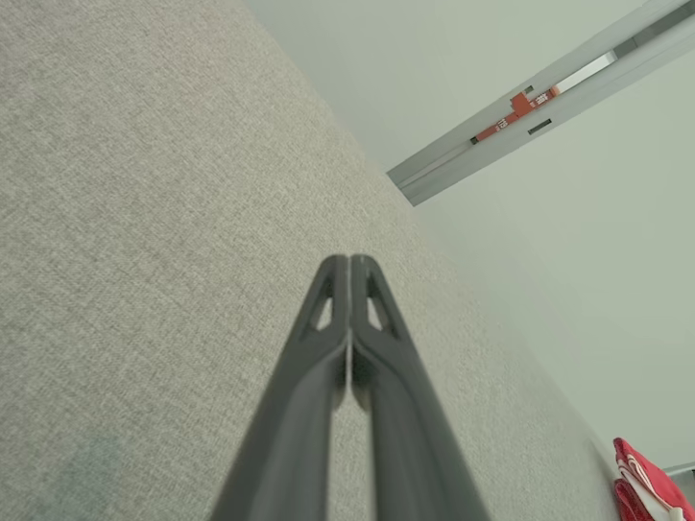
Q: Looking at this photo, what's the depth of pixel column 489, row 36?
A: 638 mm
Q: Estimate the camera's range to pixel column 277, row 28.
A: 670 mm
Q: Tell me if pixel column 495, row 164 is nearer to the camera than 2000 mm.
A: Yes
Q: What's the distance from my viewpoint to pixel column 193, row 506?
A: 166 mm
